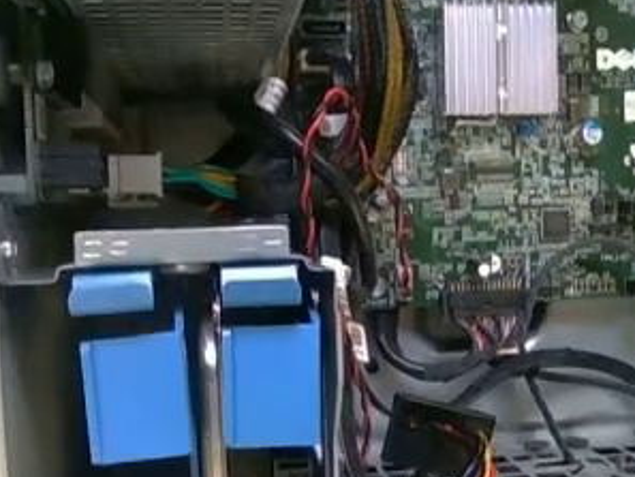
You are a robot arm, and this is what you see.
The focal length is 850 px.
Prompt: Is it the case that pixel (531, 458) is closer to the camera than the disk at (274, 377)?
[A] No [B] Yes
Response: [A]

Prompt: Could you estimate how far pixel (296, 56) is from the camera?
[A] 9 cm [B] 31 cm [C] 17 cm
Response: [B]

Prompt: What depth does the camera see pixel (244, 202) at?
[A] 26 cm [B] 41 cm
Response: [A]

Prompt: What's the camera's distance to pixel (242, 37)?
[A] 23 cm [B] 37 cm
Response: [A]

Prompt: How distant is pixel (531, 458) from the disk at (274, 377)?
[A] 18 cm [B] 27 cm
Response: [A]

Prompt: Checking: how far is pixel (202, 155) from my camera right now?
[A] 32 cm [B] 21 cm
Response: [A]

